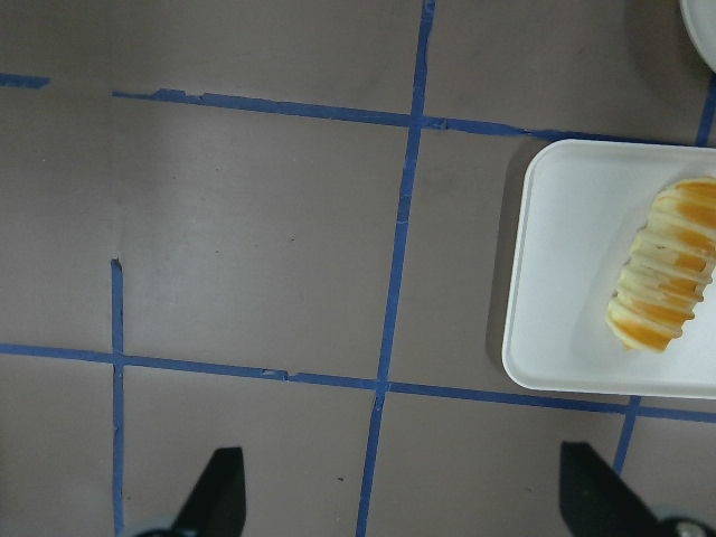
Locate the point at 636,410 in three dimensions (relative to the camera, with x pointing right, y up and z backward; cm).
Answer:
(25.6, -13.7, -48.6)

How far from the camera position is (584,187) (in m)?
0.436

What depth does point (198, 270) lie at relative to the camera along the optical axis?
0.456 meters

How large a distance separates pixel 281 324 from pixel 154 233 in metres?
0.136

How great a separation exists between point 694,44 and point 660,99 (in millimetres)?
47

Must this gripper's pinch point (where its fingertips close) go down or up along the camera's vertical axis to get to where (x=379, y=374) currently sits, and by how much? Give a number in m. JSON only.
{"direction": "down", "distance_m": 0.041}

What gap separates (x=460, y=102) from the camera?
422 millimetres

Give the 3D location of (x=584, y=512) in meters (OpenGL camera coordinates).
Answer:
(0.055, -0.062, -0.130)

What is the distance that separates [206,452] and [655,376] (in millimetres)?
429

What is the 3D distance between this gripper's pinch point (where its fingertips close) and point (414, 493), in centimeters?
38.9

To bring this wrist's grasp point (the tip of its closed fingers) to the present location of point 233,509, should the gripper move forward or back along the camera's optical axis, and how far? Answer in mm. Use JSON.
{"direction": "back", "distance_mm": 27}

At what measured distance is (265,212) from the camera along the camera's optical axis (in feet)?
1.456

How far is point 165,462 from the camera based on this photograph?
503mm

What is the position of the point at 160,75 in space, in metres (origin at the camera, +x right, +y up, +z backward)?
(-0.165, 0.153, -0.416)

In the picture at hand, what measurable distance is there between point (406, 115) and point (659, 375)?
331 millimetres

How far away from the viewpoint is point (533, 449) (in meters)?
0.497

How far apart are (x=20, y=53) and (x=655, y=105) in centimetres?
51.6

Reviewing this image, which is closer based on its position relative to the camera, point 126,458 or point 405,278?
point 405,278

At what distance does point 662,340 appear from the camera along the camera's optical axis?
0.429m

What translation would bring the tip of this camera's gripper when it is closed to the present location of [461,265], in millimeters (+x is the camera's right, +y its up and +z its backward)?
(74, 59, -295)

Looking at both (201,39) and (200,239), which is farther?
(200,239)

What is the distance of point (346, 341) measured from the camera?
18.57 inches

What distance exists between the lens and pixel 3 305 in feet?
1.524

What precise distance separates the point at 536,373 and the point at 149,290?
1.176ft
